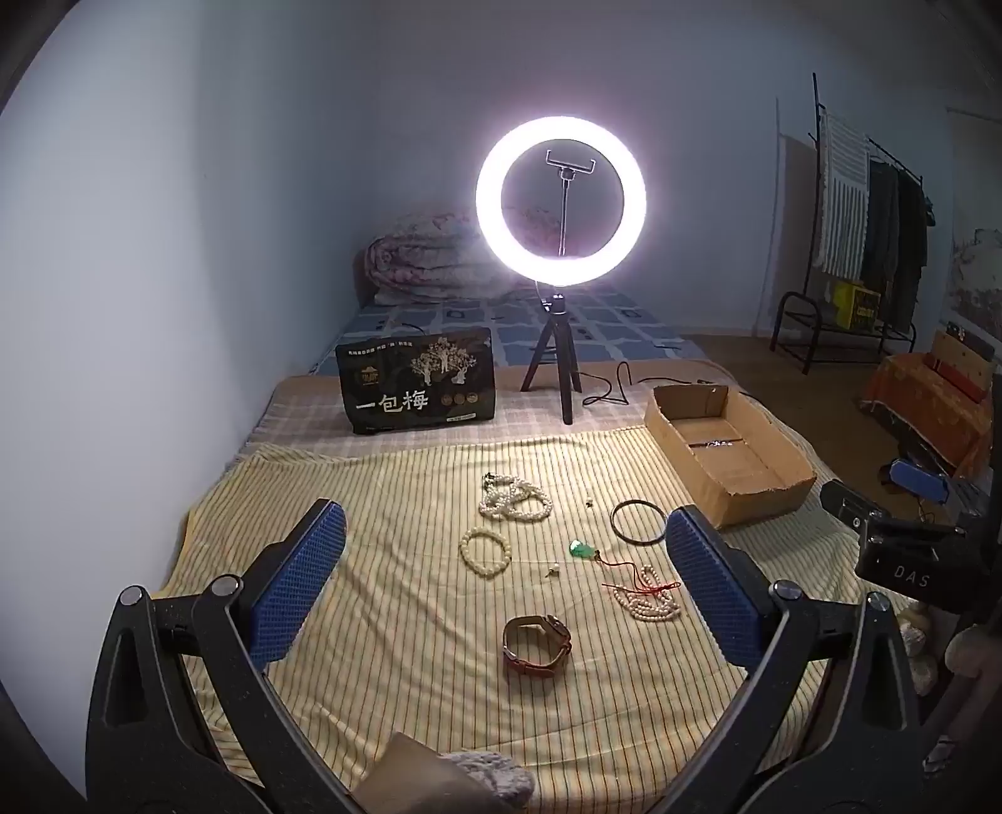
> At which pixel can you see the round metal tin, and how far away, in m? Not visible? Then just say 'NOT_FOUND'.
NOT_FOUND
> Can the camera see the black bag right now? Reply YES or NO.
YES
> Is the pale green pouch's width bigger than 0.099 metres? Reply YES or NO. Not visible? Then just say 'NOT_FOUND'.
NOT_FOUND
